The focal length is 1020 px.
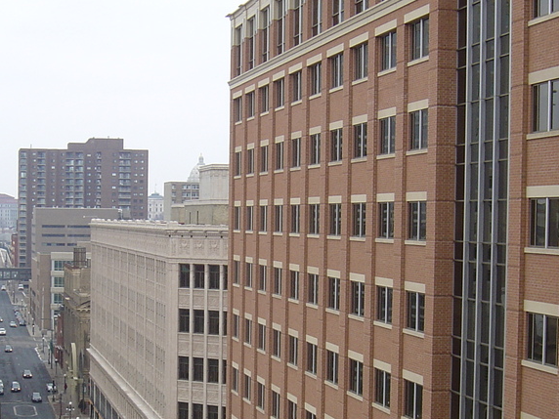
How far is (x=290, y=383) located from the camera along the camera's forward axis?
4909 centimetres

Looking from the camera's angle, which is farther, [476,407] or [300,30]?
[300,30]

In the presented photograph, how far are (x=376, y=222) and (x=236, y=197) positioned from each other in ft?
76.1

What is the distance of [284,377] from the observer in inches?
1973

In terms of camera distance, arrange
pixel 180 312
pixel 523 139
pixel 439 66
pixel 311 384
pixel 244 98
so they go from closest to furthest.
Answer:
pixel 523 139
pixel 439 66
pixel 311 384
pixel 244 98
pixel 180 312

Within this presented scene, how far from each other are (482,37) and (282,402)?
2380 centimetres

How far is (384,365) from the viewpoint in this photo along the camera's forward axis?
3771 centimetres

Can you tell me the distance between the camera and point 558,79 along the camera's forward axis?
27244 millimetres

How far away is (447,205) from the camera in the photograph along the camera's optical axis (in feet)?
111

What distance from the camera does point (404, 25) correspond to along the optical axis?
36.6 metres

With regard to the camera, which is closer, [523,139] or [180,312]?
[523,139]

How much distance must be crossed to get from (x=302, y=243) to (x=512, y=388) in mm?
20134

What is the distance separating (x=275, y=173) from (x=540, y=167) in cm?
2602

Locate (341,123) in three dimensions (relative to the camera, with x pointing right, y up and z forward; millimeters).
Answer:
(2553, 3545, 43123)

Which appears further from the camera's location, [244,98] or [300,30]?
[244,98]

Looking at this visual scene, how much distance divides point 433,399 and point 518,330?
603 cm

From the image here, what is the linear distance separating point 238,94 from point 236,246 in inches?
352

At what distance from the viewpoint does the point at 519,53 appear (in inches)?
1134

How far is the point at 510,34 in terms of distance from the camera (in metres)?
30.1

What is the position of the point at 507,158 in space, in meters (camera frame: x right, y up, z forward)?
(6.72, 1.47, 30.90)

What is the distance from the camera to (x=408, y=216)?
3627cm

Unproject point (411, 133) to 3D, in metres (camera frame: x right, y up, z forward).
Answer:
(4.58, 2.62, 36.25)

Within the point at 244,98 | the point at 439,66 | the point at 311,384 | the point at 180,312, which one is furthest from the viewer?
the point at 180,312
